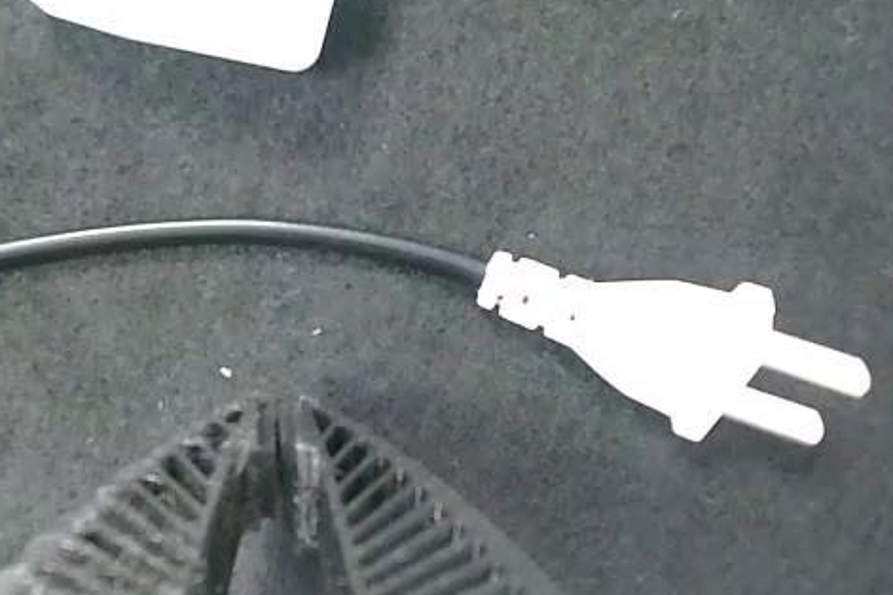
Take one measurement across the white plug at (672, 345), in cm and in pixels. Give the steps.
Real span: about 2.0 cm
Opposite edges: (664, 414), (681, 282)
Span in the image = sqrt((681 - 664)^2 + (414 - 282)^2) = 133 px
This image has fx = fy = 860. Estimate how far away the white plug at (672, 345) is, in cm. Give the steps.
Depth = focal length * real span / span in the image = 860 * 2.0 / 133 = 12.9 cm
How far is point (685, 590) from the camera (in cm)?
12.9
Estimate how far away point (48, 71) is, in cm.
13.7
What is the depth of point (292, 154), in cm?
13.4
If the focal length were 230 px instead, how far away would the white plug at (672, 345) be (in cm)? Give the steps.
Depth = focal length * real span / span in the image = 230 * 2.0 / 133 = 3.5 cm
